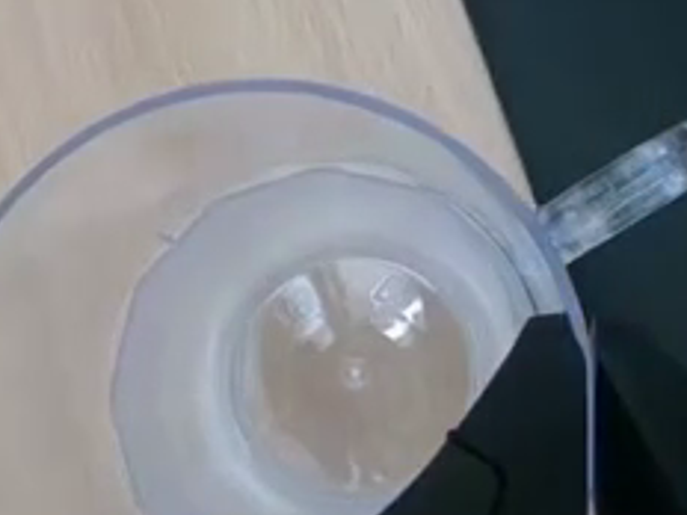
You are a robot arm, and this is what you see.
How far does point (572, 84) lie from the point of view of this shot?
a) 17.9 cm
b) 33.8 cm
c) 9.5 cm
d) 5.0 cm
b)
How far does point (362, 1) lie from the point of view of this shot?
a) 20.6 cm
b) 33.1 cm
a)
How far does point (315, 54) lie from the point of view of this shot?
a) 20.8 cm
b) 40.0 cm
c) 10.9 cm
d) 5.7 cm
a)
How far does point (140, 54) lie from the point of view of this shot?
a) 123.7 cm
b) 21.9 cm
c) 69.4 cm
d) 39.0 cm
b)
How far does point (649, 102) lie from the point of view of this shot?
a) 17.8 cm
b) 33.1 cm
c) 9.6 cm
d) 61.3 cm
b)
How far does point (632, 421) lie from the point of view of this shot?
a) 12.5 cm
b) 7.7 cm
b)
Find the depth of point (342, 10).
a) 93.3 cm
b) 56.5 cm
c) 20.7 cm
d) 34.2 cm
c)
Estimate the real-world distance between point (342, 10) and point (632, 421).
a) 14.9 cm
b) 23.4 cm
a)
